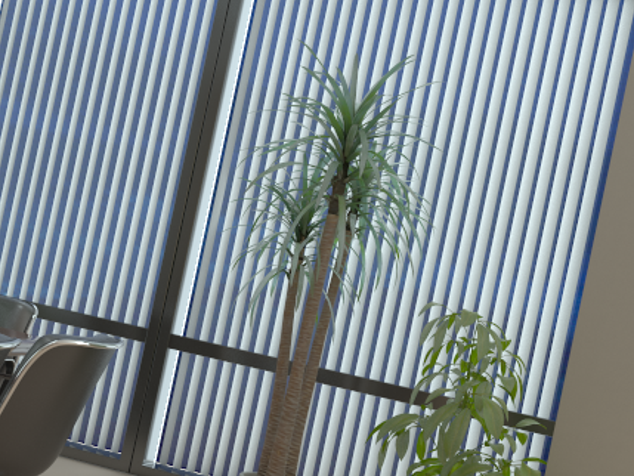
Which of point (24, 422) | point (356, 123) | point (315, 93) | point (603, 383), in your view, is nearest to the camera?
point (24, 422)

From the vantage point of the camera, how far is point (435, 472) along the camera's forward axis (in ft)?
19.0

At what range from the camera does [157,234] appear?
7213 mm

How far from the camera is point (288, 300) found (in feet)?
20.1

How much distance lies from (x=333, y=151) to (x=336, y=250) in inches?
45.0

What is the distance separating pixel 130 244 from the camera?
7.23 meters

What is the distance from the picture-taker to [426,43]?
6885 mm

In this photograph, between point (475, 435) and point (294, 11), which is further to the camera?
point (294, 11)

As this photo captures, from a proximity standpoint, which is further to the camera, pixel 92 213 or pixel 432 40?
pixel 92 213

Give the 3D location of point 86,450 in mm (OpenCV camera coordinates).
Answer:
(-1248, 1153, 7101)

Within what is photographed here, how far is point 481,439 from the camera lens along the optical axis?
664 cm

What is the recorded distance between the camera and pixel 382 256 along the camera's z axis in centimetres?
684

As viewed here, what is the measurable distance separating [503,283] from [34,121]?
2.81 m

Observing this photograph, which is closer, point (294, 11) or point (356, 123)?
point (356, 123)

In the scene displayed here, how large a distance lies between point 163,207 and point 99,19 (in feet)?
3.78

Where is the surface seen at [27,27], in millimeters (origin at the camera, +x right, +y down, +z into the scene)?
(-1640, -1192, 7525)

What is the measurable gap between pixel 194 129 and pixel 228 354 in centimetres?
122

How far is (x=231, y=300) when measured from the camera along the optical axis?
7.09 metres

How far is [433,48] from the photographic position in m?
6.83

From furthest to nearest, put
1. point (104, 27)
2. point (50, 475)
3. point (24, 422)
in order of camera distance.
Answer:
point (104, 27) > point (50, 475) > point (24, 422)

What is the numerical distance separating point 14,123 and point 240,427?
7.22 feet

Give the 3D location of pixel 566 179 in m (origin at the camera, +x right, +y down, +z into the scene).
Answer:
(1.28, -0.30, 6.64)

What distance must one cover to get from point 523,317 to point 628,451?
130cm
